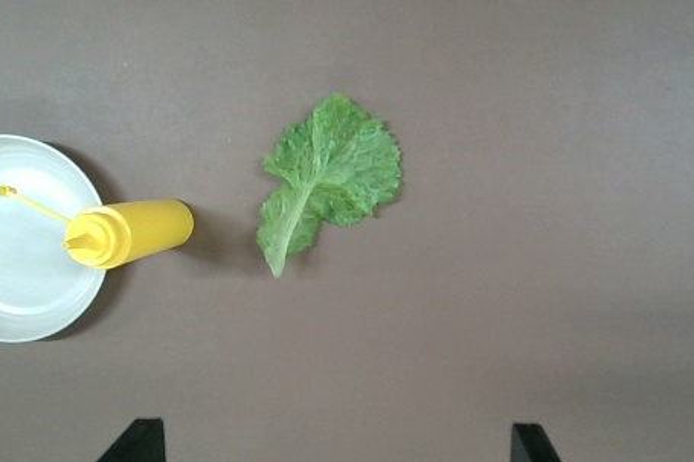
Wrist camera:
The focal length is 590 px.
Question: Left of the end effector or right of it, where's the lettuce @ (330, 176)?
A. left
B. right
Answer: A. left

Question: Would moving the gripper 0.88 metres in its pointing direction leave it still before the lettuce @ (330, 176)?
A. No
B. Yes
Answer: A. No

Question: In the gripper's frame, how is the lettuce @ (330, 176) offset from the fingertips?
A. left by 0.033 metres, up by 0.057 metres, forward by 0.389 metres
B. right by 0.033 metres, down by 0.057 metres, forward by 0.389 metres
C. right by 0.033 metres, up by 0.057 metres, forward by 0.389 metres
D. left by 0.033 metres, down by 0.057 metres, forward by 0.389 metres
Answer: A. left by 0.033 metres, up by 0.057 metres, forward by 0.389 metres

